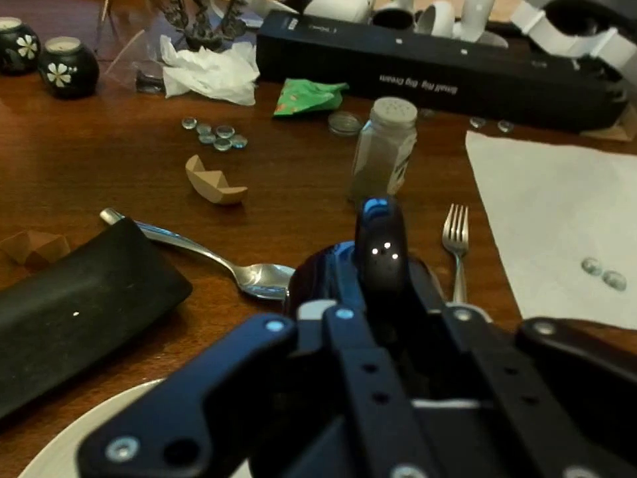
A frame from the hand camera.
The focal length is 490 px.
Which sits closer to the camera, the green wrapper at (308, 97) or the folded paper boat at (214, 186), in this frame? The folded paper boat.
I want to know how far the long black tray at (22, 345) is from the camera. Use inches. 13.2 inches.
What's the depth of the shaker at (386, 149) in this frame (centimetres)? 44.5 centimetres.
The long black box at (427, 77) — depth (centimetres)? 61.9 centimetres.
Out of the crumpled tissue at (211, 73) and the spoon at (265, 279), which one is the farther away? The crumpled tissue.
